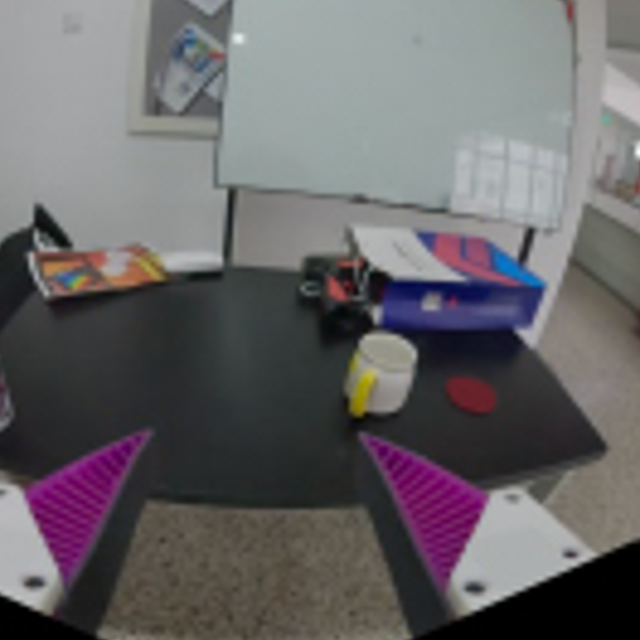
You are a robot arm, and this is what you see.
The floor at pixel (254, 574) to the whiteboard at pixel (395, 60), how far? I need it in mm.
around 1531 millimeters
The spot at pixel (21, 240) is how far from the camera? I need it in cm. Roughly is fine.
around 89 centimeters
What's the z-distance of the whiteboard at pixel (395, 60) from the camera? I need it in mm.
around 1046 millimeters
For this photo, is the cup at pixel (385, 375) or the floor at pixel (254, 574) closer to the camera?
the cup
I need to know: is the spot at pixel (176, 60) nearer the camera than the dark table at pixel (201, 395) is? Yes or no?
no
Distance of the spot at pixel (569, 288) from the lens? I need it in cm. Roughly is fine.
around 370 centimeters
